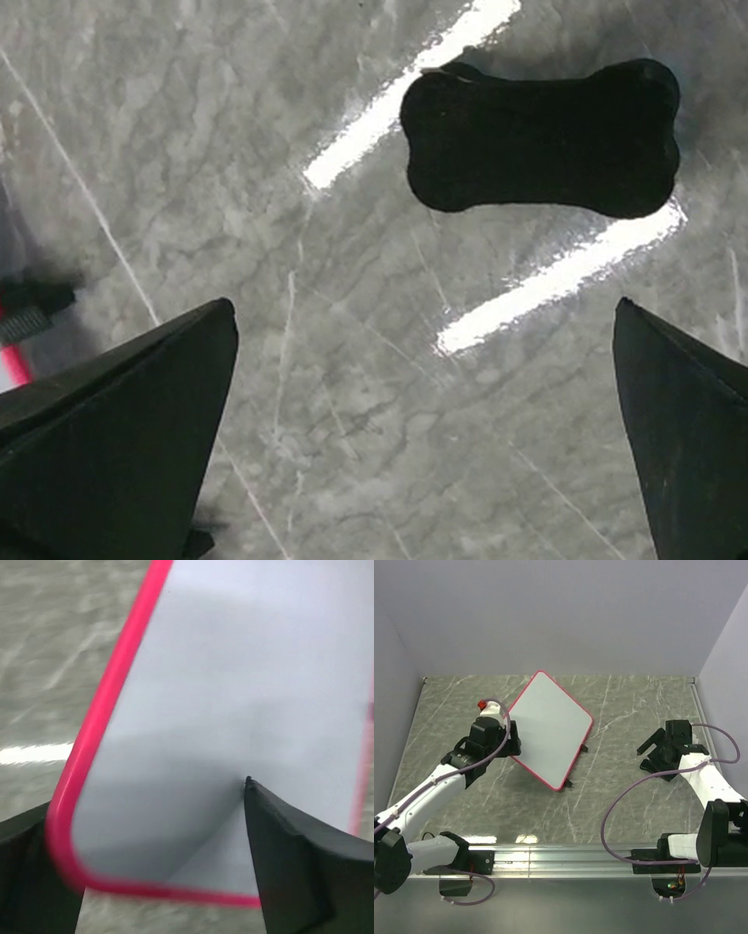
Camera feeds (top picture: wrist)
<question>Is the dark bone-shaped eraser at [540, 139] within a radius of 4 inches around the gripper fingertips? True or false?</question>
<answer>True.</answer>
